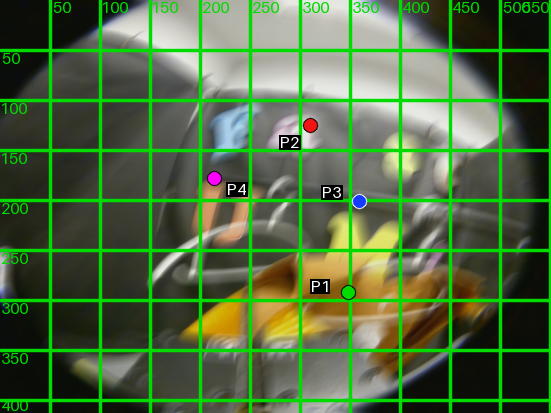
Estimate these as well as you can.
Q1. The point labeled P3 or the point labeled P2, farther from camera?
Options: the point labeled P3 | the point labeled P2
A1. the point labeled P2

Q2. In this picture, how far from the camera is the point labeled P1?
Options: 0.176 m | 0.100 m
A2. 0.176 m

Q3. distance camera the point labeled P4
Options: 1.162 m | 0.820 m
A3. 0.820 m

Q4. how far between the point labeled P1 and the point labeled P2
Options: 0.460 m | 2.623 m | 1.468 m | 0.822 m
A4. 0.822 m

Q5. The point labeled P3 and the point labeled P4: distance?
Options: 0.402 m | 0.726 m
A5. 0.726 m

